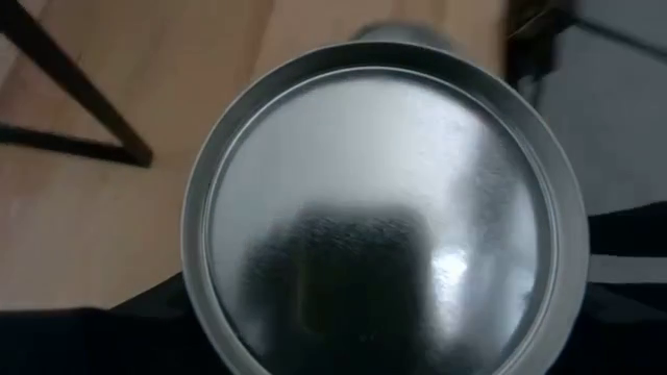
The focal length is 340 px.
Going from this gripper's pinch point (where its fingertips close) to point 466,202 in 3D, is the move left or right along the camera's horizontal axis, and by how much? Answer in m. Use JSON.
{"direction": "right", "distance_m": 0.022}

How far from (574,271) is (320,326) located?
0.179 feet

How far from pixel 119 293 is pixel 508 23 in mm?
357

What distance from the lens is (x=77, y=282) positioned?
0.188m

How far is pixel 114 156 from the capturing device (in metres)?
0.208

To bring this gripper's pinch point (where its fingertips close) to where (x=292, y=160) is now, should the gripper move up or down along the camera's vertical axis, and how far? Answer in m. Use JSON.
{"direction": "up", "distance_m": 0.027}

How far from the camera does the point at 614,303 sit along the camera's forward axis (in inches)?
2.46

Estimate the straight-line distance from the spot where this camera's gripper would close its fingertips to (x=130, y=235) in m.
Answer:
0.160

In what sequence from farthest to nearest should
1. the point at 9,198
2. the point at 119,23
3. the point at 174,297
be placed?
the point at 119,23, the point at 9,198, the point at 174,297

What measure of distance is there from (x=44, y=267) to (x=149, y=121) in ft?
0.335

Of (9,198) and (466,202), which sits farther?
(9,198)

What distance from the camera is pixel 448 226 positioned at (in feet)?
0.271

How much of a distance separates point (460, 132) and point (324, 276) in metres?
0.051

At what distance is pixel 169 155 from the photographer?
21.5 cm

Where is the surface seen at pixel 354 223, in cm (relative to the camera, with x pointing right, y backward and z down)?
(0.5, -8.3, 0.8)

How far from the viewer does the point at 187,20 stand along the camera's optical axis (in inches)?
9.41

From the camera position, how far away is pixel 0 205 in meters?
0.189

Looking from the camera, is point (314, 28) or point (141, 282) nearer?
point (141, 282)

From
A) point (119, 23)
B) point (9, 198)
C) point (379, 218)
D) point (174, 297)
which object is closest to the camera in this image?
point (174, 297)

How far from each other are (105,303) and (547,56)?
1.129 ft

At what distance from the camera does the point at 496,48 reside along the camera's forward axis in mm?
294

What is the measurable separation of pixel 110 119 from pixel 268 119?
10.9 cm

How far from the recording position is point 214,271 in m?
0.073

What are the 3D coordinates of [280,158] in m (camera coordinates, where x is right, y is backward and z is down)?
(-0.014, -0.087, -0.008)

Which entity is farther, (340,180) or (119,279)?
(119,279)

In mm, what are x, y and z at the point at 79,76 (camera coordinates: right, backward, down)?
(-97, -127, -43)

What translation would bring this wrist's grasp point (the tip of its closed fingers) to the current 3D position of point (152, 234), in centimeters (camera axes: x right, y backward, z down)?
(-12.1, -9.3, 0.8)
